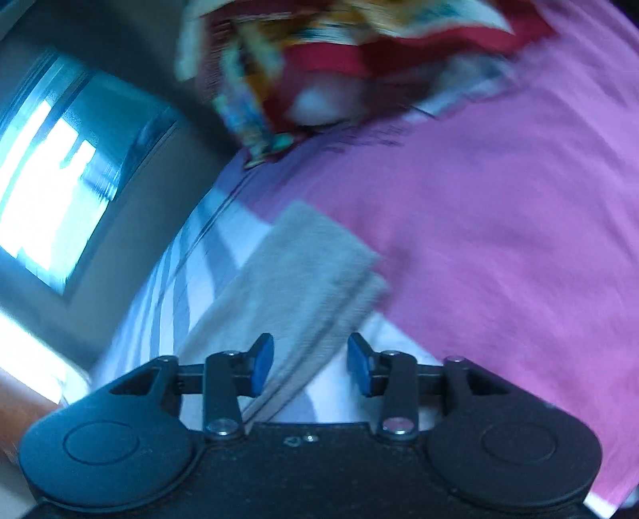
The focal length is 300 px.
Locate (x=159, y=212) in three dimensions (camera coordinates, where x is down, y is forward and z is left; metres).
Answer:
(-0.402, 1.807, 1.051)

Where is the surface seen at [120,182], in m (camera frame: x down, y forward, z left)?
(-0.677, 1.838, 1.458)

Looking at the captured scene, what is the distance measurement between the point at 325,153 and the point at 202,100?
1750mm

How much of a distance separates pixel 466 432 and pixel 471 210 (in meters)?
0.138

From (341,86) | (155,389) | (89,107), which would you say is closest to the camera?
(155,389)

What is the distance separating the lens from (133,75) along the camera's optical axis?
1393mm

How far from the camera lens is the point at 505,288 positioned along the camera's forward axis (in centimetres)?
11.4

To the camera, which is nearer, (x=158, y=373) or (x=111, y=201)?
(x=158, y=373)

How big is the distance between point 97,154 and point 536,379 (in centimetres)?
255.1

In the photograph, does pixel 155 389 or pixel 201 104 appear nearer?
pixel 155 389

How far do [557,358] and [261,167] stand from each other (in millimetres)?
679

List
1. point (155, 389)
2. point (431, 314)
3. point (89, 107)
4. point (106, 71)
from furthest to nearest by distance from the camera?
1. point (89, 107)
2. point (106, 71)
3. point (431, 314)
4. point (155, 389)

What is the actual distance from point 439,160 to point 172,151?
2028mm

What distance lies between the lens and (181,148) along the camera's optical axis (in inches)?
70.22

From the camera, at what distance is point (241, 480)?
4.2 cm

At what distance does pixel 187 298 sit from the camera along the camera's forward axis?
18.87 inches

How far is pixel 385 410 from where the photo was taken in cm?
6.3

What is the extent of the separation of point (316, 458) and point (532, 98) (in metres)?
0.265

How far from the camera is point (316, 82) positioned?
12.35 inches

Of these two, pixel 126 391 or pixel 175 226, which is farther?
pixel 175 226

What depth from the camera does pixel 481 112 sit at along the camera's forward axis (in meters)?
0.198

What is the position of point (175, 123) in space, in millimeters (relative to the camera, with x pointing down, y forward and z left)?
(-1038, 1732, 961)

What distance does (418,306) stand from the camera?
14.7 centimetres
